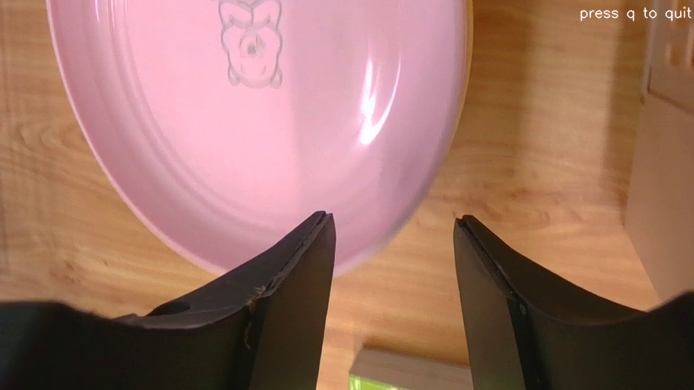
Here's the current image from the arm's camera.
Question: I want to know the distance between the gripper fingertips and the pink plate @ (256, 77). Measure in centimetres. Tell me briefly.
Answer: 9.7 centimeters, roughly.

